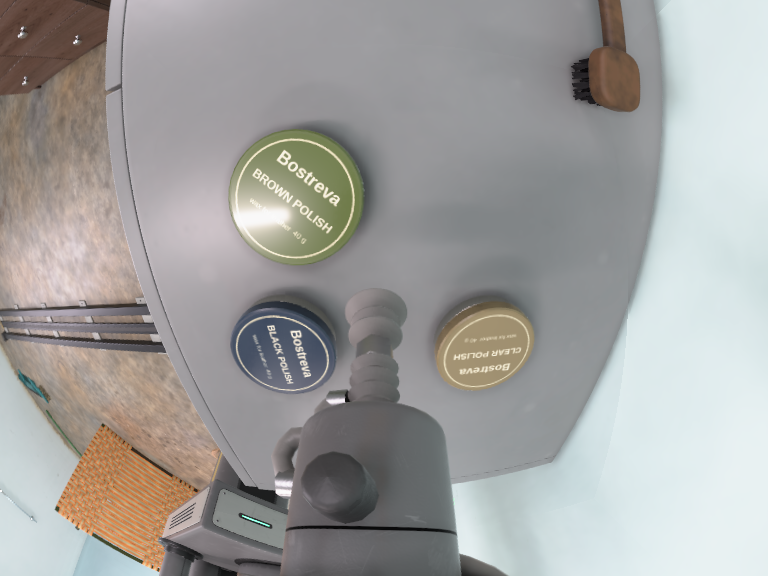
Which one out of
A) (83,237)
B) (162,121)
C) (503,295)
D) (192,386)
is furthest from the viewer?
(83,237)

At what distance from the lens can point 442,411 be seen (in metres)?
0.264

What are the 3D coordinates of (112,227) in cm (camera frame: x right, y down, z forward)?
(-109.9, -24.5, 90.4)

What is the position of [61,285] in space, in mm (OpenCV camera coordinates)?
(-1663, -13, 982)

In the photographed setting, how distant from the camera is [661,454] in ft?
0.539

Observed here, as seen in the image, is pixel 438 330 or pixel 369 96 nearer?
pixel 369 96

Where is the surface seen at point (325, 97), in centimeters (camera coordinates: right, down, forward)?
(-3.2, -10.6, 14.8)

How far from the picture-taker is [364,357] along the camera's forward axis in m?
0.097

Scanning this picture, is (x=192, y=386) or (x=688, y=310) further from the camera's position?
(x=192, y=386)

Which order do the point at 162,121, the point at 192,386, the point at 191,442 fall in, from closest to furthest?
1. the point at 162,121
2. the point at 192,386
3. the point at 191,442

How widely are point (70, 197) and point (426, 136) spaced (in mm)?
1558

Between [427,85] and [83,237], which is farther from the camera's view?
[83,237]

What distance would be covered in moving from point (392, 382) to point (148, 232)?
19.8 centimetres

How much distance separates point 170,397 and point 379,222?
5.663 feet

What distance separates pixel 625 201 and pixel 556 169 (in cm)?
7.5

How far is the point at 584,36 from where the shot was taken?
0.420ft

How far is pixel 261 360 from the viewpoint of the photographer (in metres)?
0.197

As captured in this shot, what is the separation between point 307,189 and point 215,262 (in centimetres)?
8.9

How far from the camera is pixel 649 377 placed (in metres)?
0.197

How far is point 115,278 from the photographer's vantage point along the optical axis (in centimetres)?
100.1

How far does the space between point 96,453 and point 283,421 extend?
7.793 feet

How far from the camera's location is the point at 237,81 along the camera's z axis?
0.138 metres

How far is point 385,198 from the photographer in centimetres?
17.7
